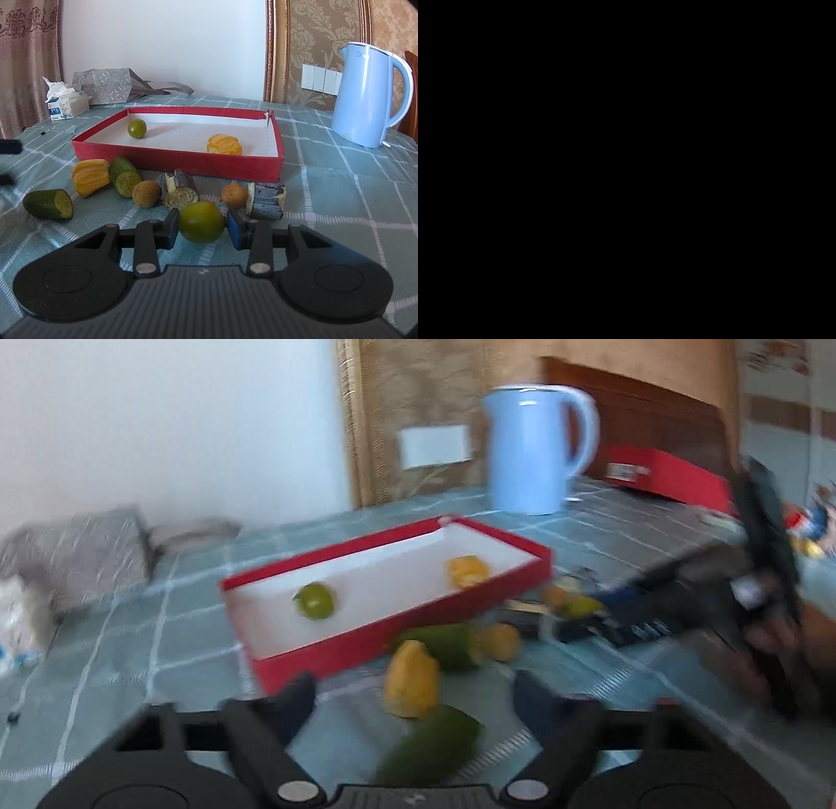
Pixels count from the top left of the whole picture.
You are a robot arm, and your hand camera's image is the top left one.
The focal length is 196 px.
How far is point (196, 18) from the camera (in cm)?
64.7
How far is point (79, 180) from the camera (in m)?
0.198
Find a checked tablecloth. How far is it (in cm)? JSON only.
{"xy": [340, 208], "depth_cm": 18.1}
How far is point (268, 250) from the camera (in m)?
0.066
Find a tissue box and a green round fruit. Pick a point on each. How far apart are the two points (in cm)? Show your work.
Tissue box: pixel (67, 104), depth ≈ 48.5 cm
Green round fruit: pixel (136, 128), depth ≈ 32.0 cm
Offset across the image ≈ 34.0 cm
Depth offset = 48.5 − 32.0 = 16.5 cm
Distance = √(offset across the image² + depth offset²) = √(34.0² + 16.5²) = 37.8 cm
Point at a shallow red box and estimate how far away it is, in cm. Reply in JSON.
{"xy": [178, 159], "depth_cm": 23.0}
